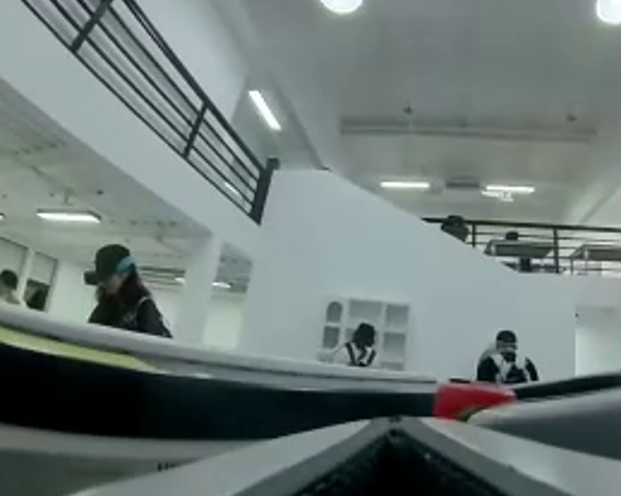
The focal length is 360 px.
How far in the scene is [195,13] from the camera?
12.218 ft

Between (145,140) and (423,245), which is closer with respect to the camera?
(145,140)

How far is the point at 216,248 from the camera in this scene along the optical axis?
13.834ft

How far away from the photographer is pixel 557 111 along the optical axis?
5133 mm

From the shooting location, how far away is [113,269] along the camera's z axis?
1.875 metres

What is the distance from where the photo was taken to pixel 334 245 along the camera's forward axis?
15.206 feet

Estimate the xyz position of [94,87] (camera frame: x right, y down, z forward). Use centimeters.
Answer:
(-165.9, -117.1, 248.2)

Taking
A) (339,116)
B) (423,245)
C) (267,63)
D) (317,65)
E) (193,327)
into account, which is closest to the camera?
(193,327)

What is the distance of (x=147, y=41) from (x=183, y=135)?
0.999 m

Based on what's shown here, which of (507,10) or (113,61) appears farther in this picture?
(507,10)

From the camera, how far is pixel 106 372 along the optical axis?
117mm

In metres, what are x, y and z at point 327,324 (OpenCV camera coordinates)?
(0.182, 0.907, 4.232)

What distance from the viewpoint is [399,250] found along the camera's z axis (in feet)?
14.411

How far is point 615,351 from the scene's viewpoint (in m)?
4.518

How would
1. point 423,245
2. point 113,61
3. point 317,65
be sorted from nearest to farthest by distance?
point 113,61 → point 423,245 → point 317,65

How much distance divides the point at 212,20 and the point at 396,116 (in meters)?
3.821

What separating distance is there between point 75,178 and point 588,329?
7.509 meters

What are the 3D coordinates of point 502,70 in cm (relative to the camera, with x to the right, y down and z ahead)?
(295.3, -288.4, 482.3)

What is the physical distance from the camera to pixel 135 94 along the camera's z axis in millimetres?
3151

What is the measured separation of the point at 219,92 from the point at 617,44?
565.0 cm

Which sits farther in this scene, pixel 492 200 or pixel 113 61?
pixel 492 200

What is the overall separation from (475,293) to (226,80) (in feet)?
13.662

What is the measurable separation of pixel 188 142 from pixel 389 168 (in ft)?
17.583
